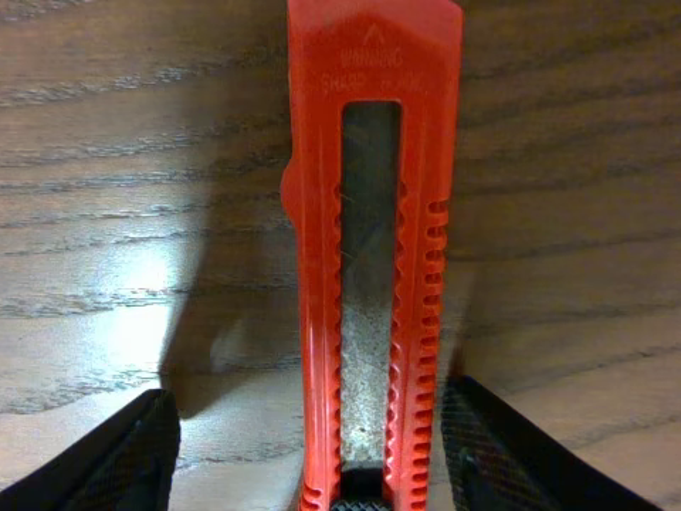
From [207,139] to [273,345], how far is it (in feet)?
0.139

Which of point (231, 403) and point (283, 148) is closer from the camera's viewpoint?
point (283, 148)

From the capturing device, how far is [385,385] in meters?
0.090

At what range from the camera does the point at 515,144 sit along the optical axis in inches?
3.08

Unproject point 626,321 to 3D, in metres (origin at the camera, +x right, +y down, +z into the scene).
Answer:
(0.055, 0.013, 0.092)

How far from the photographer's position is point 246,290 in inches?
3.47

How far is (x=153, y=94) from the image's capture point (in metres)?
0.074

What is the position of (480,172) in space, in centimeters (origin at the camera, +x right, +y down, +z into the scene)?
(2.4, -1.4, 8.0)

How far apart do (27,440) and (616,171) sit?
0.135 meters

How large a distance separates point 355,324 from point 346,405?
0.70 inches

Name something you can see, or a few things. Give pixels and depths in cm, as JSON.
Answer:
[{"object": "red box cutter", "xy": [372, 257], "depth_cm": 8.1}]

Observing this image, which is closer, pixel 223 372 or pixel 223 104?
pixel 223 104

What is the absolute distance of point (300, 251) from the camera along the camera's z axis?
0.249 feet

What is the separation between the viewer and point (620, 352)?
0.095 meters

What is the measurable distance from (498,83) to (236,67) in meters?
0.042

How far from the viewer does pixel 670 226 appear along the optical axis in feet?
0.278

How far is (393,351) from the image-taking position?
8.4 centimetres
